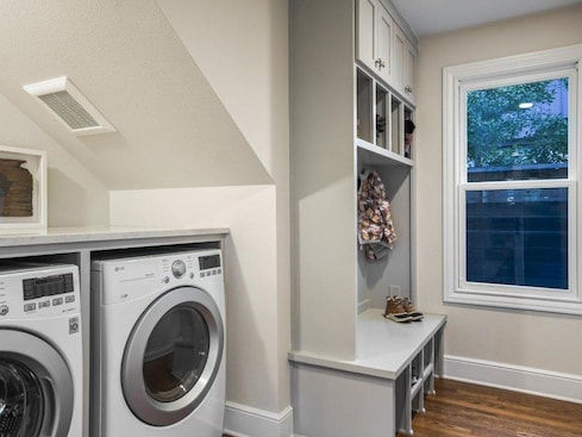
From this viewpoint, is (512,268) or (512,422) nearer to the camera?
(512,422)

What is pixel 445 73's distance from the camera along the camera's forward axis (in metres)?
2.98

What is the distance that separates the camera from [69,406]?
1427 mm

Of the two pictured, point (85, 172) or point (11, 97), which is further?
point (85, 172)

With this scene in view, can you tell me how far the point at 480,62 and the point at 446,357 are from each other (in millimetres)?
1971

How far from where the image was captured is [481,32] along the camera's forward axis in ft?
9.42

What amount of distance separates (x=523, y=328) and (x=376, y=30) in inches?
79.6

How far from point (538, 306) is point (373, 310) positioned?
1.06 meters

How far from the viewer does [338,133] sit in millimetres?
2076

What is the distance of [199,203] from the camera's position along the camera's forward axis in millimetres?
2312

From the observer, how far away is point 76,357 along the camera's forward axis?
1445 mm

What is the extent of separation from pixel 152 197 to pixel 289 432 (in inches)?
56.1

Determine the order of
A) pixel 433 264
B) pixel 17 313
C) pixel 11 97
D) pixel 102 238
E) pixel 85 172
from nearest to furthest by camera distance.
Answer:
pixel 17 313
pixel 102 238
pixel 11 97
pixel 85 172
pixel 433 264

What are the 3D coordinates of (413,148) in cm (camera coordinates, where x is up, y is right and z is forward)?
(49, 86, 311)

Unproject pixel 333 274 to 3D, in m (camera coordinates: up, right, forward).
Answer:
(-0.27, 0.20, 2.11)

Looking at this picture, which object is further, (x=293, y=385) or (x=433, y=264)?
(x=433, y=264)

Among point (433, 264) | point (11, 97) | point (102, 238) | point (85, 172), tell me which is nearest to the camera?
point (102, 238)

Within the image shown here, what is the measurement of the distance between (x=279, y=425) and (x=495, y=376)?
156 centimetres

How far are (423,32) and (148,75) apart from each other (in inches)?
78.6

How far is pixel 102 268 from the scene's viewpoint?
158cm

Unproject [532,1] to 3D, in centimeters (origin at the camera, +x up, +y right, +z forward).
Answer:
(125, 139, 253)

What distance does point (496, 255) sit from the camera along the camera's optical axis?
2935mm

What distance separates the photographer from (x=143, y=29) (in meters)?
1.59
